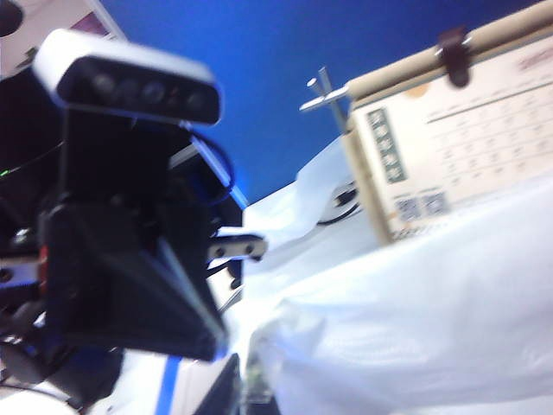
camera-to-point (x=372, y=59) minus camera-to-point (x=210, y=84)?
Around 28.1 cm deeper.

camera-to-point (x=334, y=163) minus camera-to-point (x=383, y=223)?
Around 12.5 cm deeper.

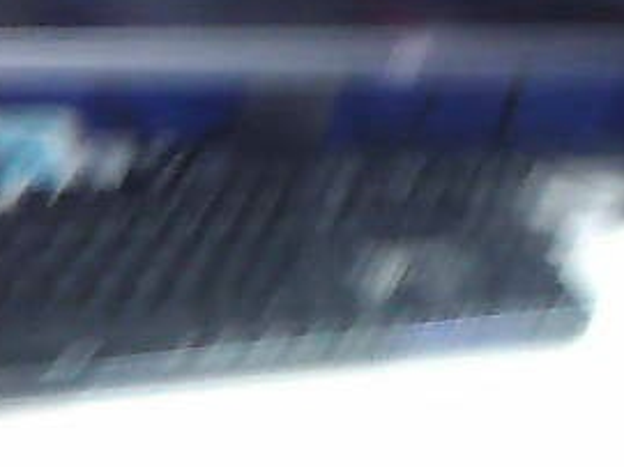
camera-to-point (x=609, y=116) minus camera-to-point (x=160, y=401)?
Around 30.3 cm deeper.

